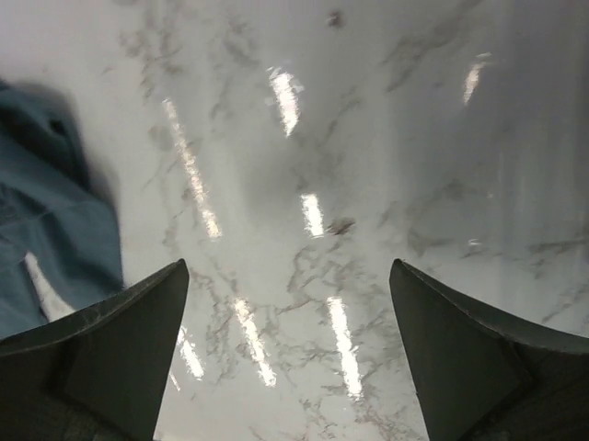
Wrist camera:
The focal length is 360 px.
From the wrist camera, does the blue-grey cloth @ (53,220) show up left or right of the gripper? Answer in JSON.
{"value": "left"}
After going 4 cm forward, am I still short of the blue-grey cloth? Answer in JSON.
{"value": true}
